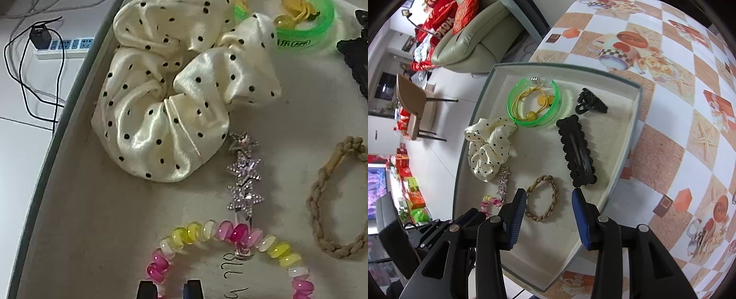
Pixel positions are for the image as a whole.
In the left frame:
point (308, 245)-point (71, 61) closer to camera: Point (308, 245).
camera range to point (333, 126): 17 centimeters.
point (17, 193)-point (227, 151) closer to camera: Point (227, 151).
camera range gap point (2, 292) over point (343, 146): 50 centimeters.
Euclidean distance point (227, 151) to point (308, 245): 6 centimeters.
